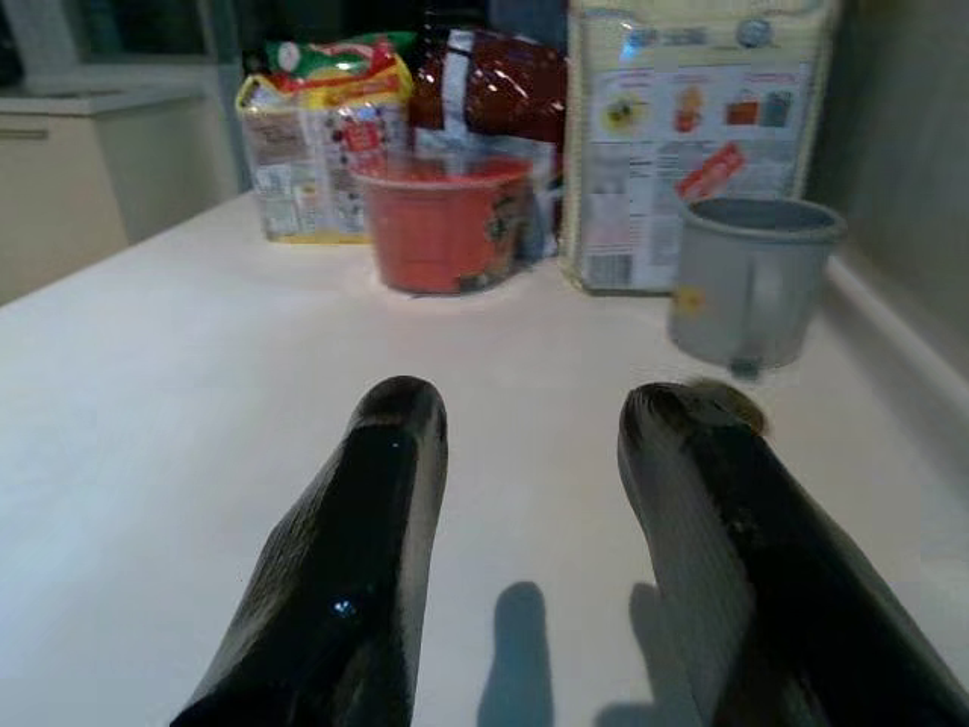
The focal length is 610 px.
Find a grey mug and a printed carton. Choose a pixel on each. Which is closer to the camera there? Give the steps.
Grey mug: at (753, 282), depth ≈ 30.7 cm
Printed carton: at (701, 135), depth ≈ 37.2 cm
Compare the depths: 30.7 < 37.2
Closer: grey mug
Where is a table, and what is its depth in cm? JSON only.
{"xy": [182, 396], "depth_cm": 32.3}
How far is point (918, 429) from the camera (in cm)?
27.0
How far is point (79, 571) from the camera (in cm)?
21.7
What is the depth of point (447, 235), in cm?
41.0
